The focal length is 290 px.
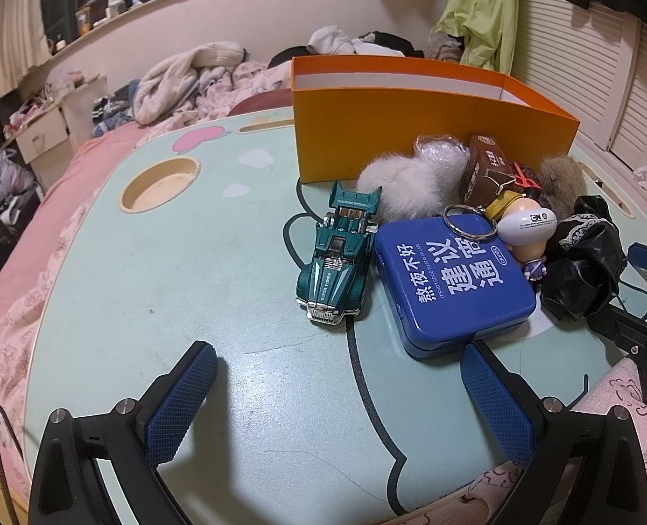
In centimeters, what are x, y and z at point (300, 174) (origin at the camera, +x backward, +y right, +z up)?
(-18.4, -1.5, 5.8)

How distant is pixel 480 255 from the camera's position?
116 millimetres

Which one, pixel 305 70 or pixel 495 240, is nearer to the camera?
pixel 495 240

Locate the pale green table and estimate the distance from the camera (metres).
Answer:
(162, 271), 0.147 metres

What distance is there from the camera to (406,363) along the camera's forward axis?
108 millimetres

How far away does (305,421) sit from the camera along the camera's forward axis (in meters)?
0.10

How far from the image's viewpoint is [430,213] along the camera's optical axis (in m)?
0.14

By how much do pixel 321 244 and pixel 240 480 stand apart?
0.10 meters

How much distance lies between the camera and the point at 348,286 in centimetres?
11.4

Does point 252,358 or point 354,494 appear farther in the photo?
point 252,358

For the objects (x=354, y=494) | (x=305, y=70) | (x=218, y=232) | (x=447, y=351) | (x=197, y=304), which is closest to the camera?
(x=354, y=494)

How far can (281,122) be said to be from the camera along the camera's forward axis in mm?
259

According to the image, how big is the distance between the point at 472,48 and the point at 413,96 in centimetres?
106.1

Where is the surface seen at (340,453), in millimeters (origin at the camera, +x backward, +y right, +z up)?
(-86, 5, -68)

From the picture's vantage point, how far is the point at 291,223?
165mm

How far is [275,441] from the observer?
90 mm

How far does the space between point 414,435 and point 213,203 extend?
0.585ft

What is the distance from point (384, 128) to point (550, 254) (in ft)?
0.40
